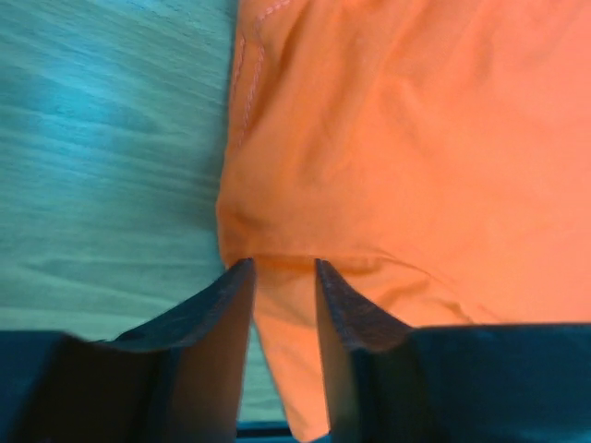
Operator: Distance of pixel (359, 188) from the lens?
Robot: 16.6 cm.
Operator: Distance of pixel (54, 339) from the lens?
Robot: 3.4 cm.
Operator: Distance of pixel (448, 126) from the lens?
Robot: 16.3 cm.
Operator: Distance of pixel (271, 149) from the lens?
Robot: 14.3 cm.
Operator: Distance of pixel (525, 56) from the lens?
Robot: 15.6 cm.
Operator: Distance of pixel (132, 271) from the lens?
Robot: 15.9 cm.
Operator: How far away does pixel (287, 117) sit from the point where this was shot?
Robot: 13.8 cm.
